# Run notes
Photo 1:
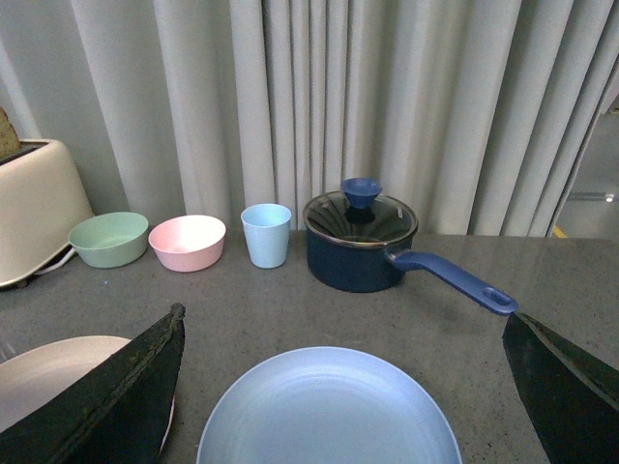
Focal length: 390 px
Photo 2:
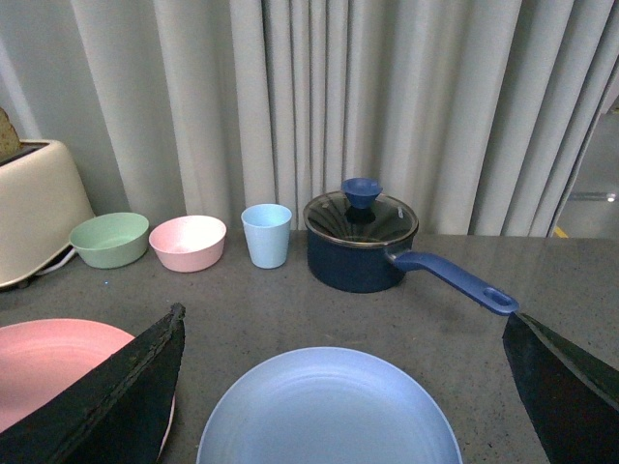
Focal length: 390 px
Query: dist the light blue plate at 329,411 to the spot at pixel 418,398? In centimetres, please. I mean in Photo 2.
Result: 8.9 cm
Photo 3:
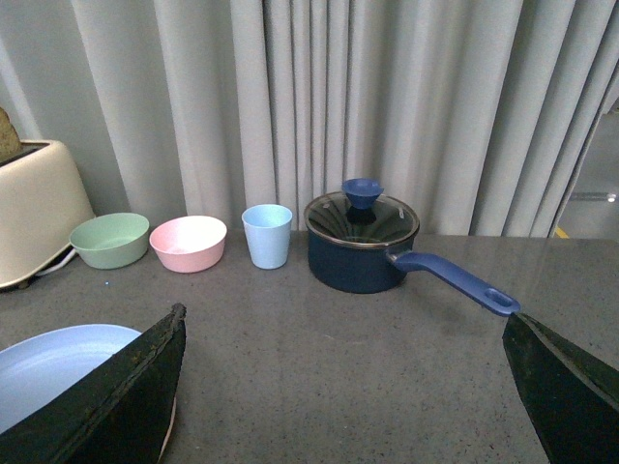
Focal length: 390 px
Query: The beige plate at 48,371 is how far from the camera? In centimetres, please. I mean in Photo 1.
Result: 40.7 cm
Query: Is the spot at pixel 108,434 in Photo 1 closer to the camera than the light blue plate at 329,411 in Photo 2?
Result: yes
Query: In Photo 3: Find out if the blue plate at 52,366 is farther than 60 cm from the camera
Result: no
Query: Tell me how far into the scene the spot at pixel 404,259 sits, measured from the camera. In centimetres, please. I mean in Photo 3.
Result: 48.9 cm
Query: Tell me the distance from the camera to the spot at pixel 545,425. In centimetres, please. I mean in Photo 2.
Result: 8.5 cm
